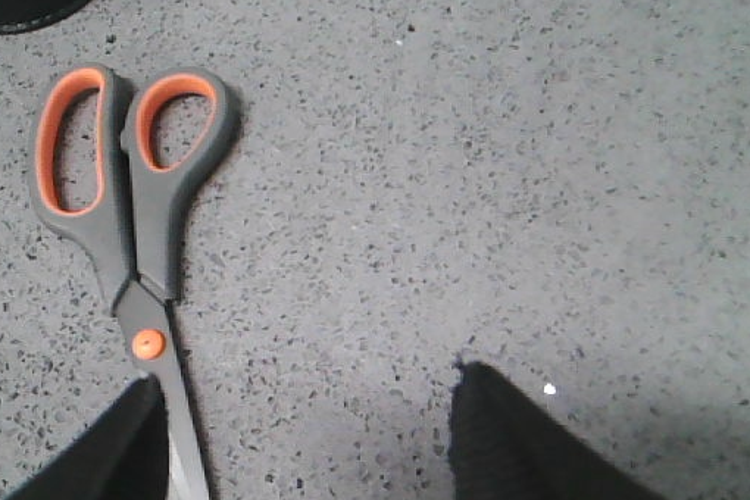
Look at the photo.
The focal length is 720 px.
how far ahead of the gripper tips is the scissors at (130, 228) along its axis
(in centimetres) 14.0 cm
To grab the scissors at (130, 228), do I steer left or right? Left
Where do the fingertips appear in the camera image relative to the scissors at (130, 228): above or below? Below
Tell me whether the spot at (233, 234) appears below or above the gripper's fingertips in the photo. Above
